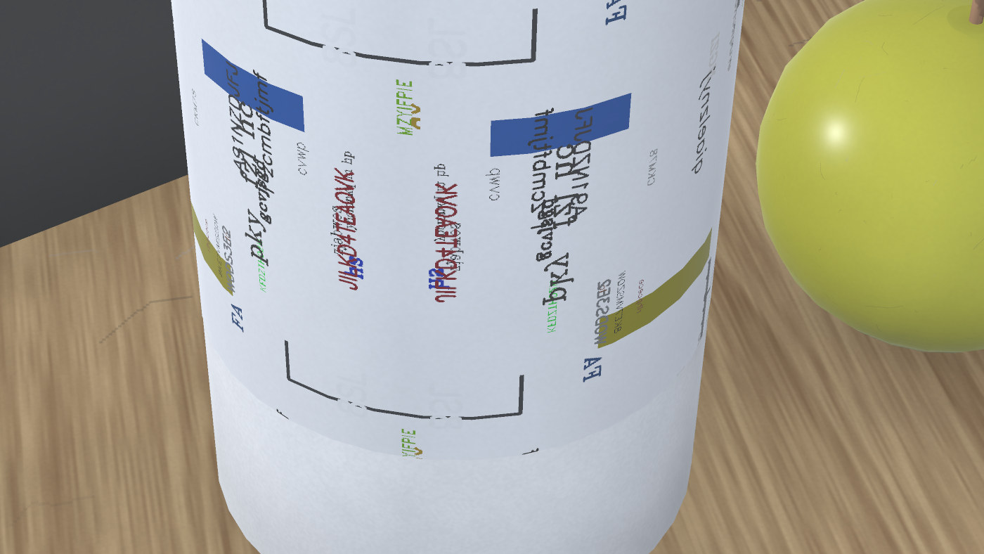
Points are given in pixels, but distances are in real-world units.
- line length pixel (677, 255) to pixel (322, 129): 0.063 metres.
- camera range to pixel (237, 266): 0.319 metres.
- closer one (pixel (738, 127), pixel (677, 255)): Pixel (677, 255).
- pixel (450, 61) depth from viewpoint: 0.276 metres.
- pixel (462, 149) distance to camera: 0.285 metres.
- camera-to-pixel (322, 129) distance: 0.288 metres.
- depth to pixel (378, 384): 0.316 metres.
